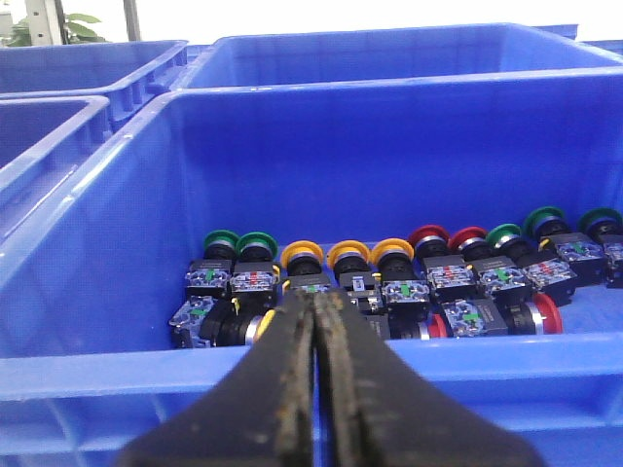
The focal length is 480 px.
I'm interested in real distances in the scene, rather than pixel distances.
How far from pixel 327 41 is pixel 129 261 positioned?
0.494 m

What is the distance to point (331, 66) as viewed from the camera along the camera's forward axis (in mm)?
695

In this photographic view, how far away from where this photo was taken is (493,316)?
344 mm

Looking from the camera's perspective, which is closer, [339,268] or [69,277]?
[69,277]

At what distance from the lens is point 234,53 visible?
0.691 metres

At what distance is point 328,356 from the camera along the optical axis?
0.093m

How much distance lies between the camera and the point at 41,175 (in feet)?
0.963

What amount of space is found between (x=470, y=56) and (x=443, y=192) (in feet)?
1.071

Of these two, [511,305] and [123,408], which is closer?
[123,408]

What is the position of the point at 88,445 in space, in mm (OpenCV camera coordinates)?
(-72, 74, 156)

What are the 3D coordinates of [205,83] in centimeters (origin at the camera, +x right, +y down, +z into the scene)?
(-11.7, -14.3, 52.7)

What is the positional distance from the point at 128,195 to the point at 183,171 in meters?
0.116

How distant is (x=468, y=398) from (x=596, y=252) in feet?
1.011

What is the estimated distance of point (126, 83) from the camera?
44.6 centimetres

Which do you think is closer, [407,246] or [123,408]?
[123,408]

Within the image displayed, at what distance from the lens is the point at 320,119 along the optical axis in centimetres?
40.9

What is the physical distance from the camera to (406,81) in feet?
1.310

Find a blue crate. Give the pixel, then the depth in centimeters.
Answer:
[97, 362], 14.6 centimeters
